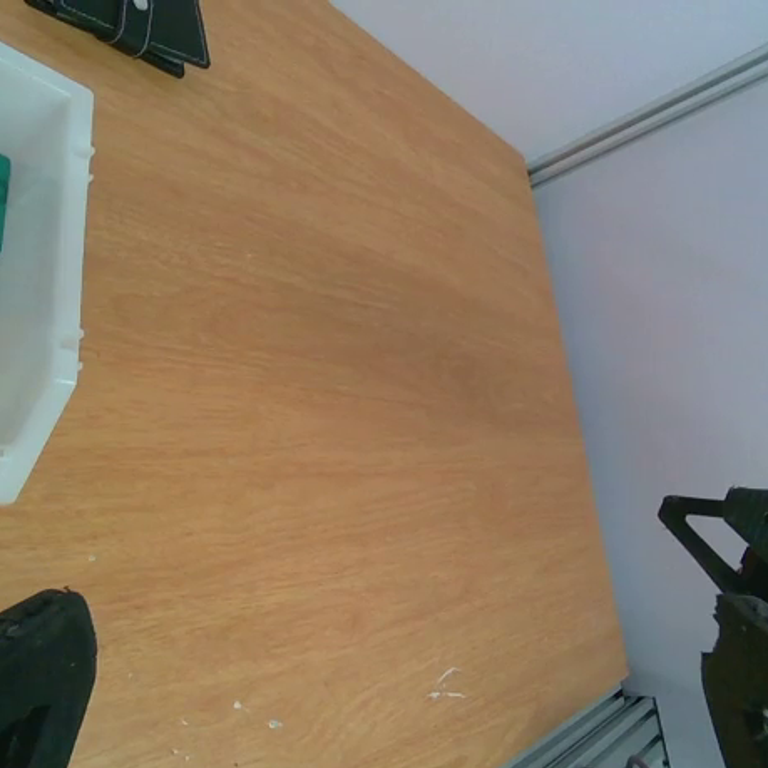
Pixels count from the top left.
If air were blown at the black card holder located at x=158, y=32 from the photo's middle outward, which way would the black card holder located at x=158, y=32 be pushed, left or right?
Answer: left
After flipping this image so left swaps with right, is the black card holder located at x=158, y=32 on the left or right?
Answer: right
